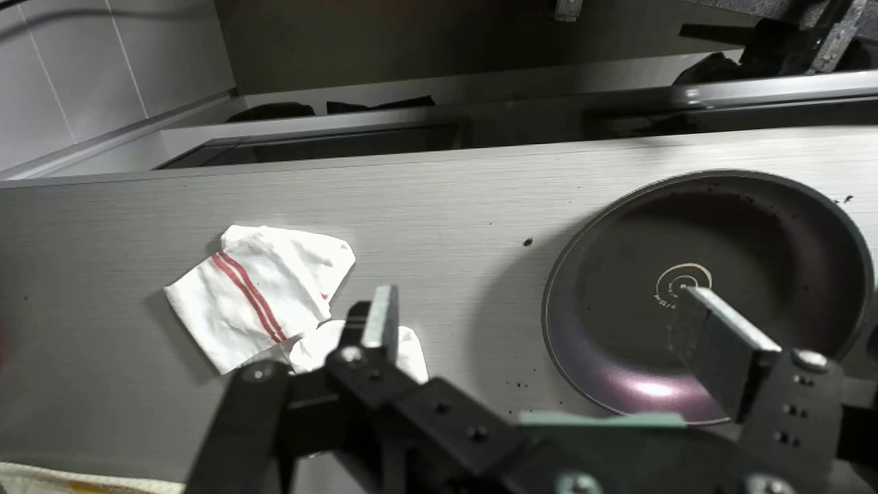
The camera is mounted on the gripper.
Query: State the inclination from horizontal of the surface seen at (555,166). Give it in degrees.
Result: 0 degrees
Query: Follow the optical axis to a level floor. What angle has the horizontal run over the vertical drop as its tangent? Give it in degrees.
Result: 27 degrees
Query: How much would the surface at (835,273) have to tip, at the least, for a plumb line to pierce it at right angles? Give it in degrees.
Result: 62 degrees
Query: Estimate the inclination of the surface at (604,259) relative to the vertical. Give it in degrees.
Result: 88 degrees
